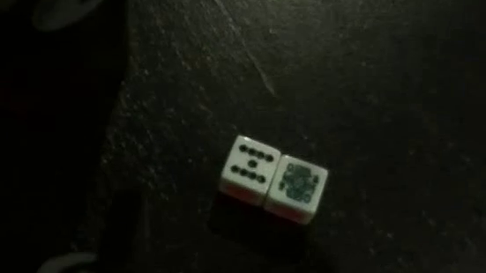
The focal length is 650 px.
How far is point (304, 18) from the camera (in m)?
0.243
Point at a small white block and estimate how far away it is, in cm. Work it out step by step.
Position in the image: (253, 157)
Opposite edges: (238, 199), (260, 142)
Apparent size = sqrt((260 - 238)^2 + (199 - 142)^2) = 61 px
Physical size ≈ 2.0 cm
Depth = focal length * physical size / apparent size = 650 * 2.0 / 61 = 21.3 cm
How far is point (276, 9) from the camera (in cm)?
24.5
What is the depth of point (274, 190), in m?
0.202
